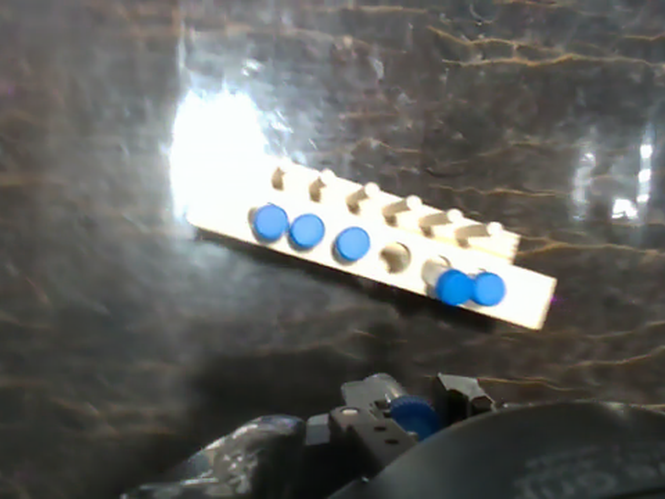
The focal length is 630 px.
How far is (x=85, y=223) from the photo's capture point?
44.1 cm

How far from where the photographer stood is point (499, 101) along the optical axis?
49.2cm

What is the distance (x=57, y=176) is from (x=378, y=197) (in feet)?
0.758

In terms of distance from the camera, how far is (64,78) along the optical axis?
44.0cm

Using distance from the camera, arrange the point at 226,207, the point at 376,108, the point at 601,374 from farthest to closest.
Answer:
the point at 601,374, the point at 376,108, the point at 226,207

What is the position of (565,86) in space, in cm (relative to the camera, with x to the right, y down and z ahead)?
(18.1, -12.6, 50.0)

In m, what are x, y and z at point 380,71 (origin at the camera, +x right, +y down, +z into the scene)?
(0.036, -0.134, 0.477)

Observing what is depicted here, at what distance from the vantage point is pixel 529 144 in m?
0.496

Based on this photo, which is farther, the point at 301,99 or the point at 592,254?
the point at 592,254

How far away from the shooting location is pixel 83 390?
1.448 ft

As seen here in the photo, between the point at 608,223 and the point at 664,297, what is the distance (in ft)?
0.249

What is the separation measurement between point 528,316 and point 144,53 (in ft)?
1.056

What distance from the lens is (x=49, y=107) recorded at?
17.24 inches

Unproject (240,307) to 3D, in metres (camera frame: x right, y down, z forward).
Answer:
(-0.068, 0.043, 0.460)

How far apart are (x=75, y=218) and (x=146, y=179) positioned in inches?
2.24

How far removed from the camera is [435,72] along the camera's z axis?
0.483 meters

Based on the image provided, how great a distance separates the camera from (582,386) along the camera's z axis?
1.667 ft

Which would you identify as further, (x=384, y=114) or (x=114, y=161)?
(x=384, y=114)

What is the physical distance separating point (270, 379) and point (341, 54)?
9.76 inches

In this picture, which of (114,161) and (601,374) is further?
(601,374)

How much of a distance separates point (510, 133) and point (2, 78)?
37.6 centimetres

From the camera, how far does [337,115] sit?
0.472 metres

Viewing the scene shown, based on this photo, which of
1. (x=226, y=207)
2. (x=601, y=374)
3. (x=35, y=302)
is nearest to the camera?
(x=226, y=207)
